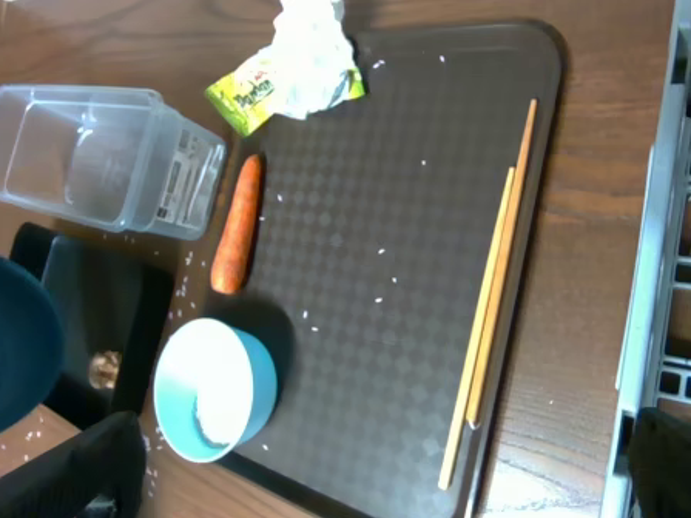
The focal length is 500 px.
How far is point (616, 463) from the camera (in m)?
0.23
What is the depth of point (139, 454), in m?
0.10
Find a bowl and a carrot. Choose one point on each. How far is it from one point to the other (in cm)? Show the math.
Bowl: at (215, 363), depth ≈ 46.0 cm
Carrot: at (229, 272), depth ≈ 46.1 cm
Gap in the image plane ≈ 8.5 cm
Depth gap = 46.1 - 46.0 = 0.1 cm
Total distance = √(gap in the image plane² + depth gap²) = √(8.5² + 0.1²) = 8.5 cm
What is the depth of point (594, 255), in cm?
34.0
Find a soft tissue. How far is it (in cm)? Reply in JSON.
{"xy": [296, 77], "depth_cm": 42.8}
